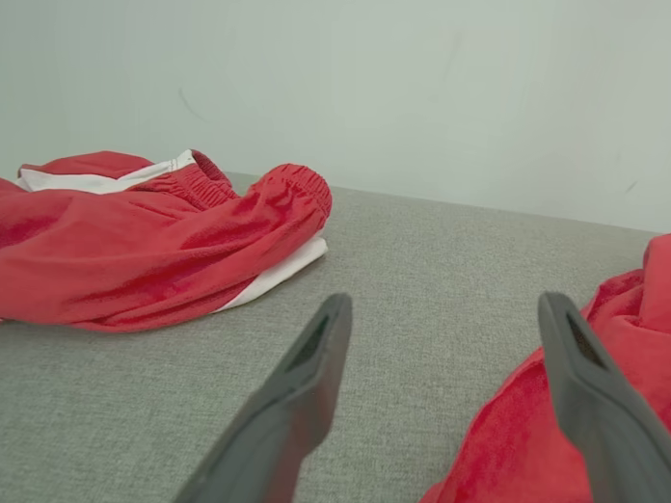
Operator: Which one is more in the foreground, pixel <645, 15> or pixel <613, 334>? Tell me briefly.
Robot: Pixel <613, 334>, I think.
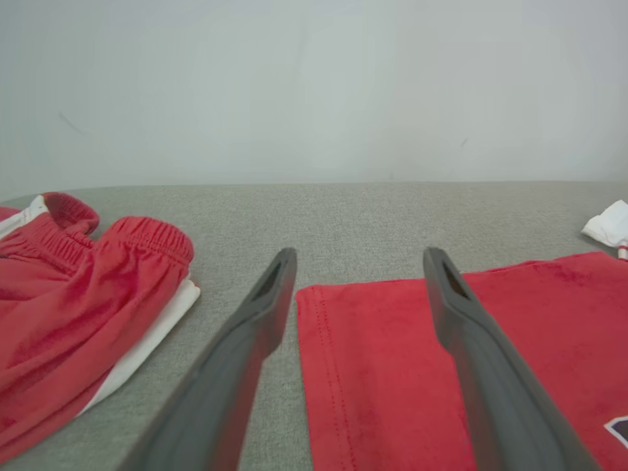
Operator: Which one is more in the foreground, pixel <69, 31> or pixel <103, 183>? Tell me briefly.
Robot: Pixel <69, 31>, I think.
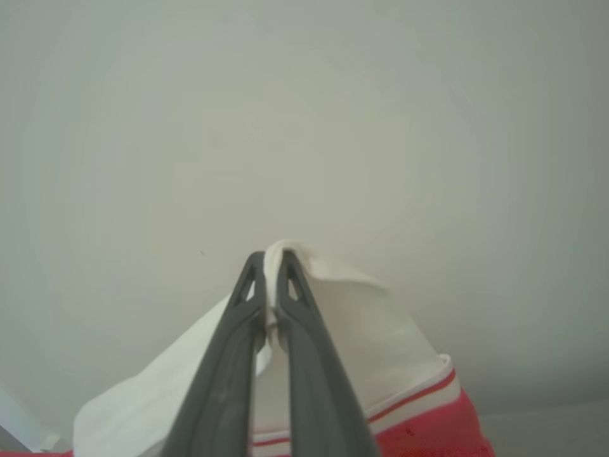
Operator: Which one is more in the foreground, pixel <62, 291> or pixel <451, 102>? Tell me briefly.
Robot: Pixel <451, 102>, I think.
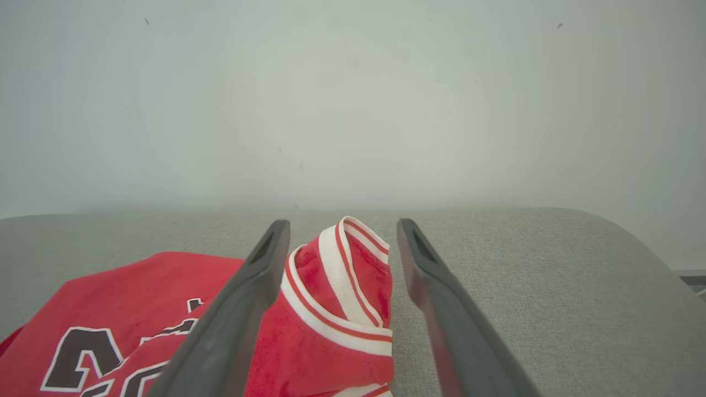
Operator: Which one is more in the foreground, pixel <598, 105> or pixel <614, 15>? Tell me briefly.
Robot: Pixel <614, 15>, I think.
